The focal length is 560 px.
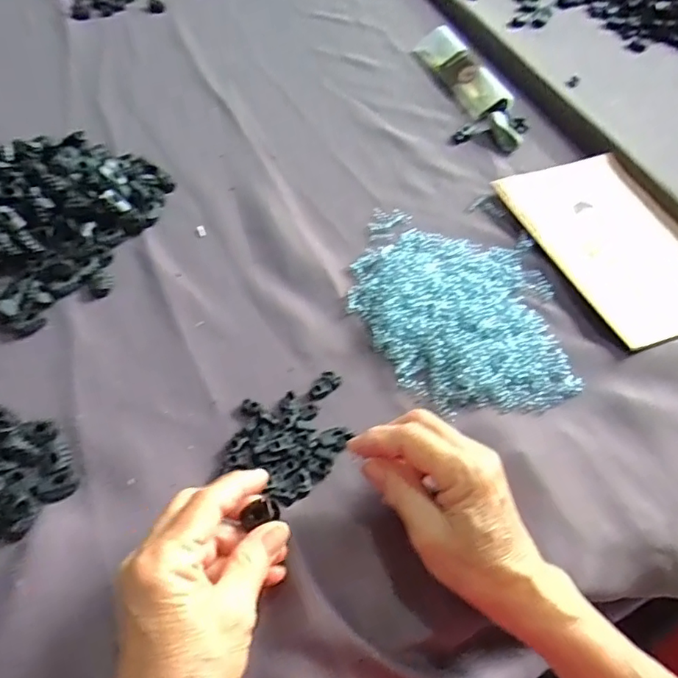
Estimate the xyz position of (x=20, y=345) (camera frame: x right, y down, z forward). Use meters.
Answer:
(-0.230, 0.005, 0.405)

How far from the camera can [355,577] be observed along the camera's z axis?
0.326m

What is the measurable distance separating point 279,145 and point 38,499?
393mm

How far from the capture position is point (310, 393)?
1.298 ft

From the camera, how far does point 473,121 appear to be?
0.618m

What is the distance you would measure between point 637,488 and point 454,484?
16.7 cm

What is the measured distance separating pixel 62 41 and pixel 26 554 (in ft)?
1.956

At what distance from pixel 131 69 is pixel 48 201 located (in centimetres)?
25.4

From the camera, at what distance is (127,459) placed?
35.7cm

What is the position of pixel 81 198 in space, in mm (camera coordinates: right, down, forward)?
(-213, -116, 464)

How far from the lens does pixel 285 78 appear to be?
63.9 centimetres

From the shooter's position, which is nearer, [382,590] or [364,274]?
[382,590]

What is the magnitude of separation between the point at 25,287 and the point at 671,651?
3.190 feet

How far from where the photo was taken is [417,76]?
2.199 ft

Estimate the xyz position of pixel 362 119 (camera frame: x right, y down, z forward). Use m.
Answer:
(0.026, -0.241, 0.615)

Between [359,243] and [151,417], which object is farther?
[359,243]

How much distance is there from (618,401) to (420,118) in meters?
0.377

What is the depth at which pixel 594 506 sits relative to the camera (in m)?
0.364

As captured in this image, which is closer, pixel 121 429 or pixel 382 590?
pixel 382 590

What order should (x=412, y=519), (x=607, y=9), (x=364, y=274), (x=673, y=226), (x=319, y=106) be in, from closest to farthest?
(x=412, y=519)
(x=364, y=274)
(x=673, y=226)
(x=319, y=106)
(x=607, y=9)

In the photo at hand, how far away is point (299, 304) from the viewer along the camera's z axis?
1.472 ft

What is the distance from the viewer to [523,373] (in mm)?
418

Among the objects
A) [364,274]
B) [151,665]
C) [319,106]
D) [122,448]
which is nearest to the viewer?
[151,665]
